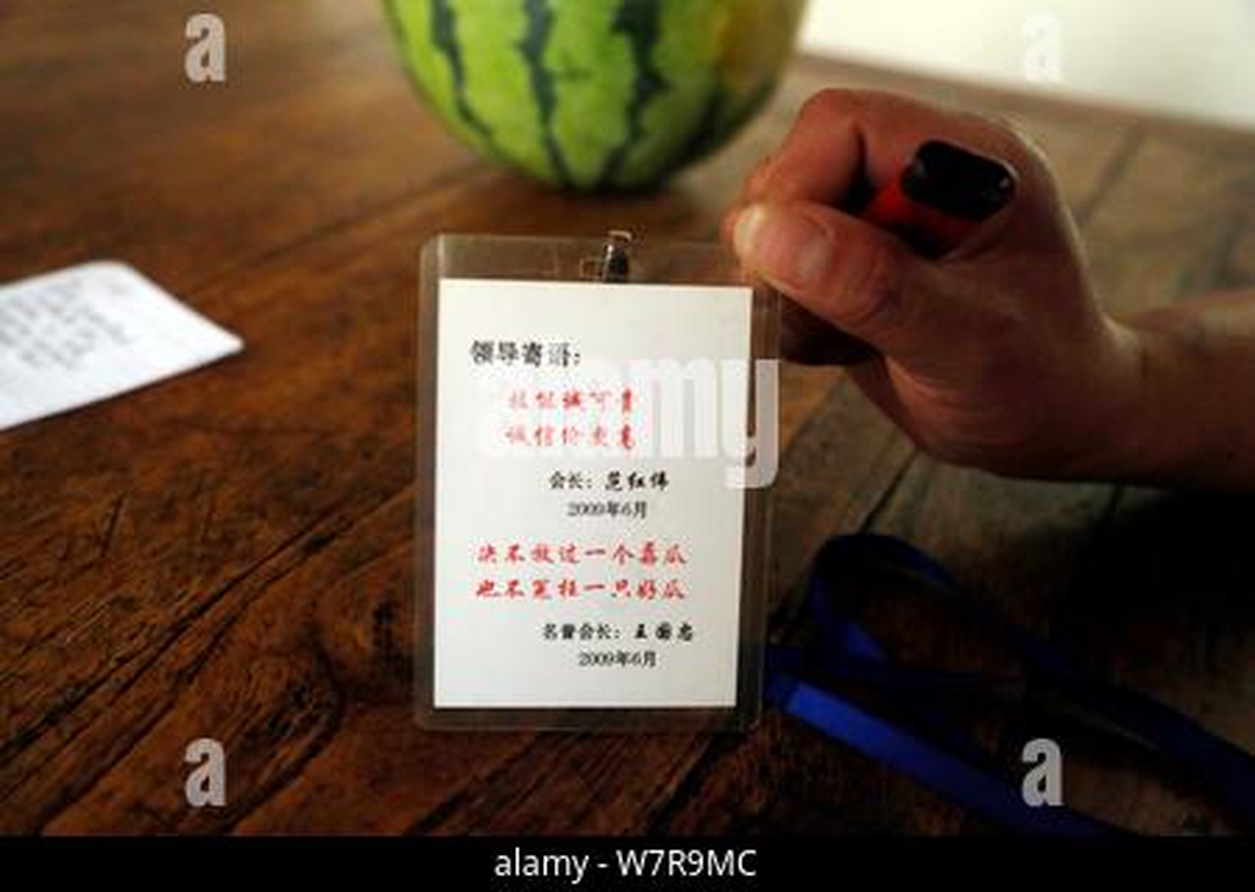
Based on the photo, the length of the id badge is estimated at 11.4 cm.
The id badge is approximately 8.1 cm in width.
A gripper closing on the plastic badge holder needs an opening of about 8.1 cm.
